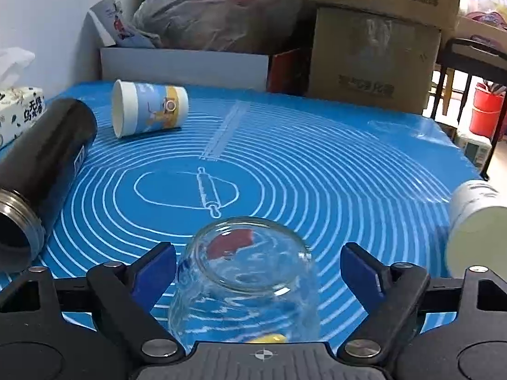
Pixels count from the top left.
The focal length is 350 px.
Input: Any idea how wide the white paper cup at pixel x=141, y=106 is?
A. 121 millimeters B. 58 millimeters
Output: B.
Input: From where this photo was taken, how far away is the black flask?
A. 878 millimeters B. 294 millimeters C. 170 millimeters D. 508 millimeters
Output: C.
Input: Depth estimate for the white paper cup at pixel x=141, y=106, please.
A. 1630 millimeters B. 180 millimeters C. 782 millimeters D. 375 millimeters
Output: D.
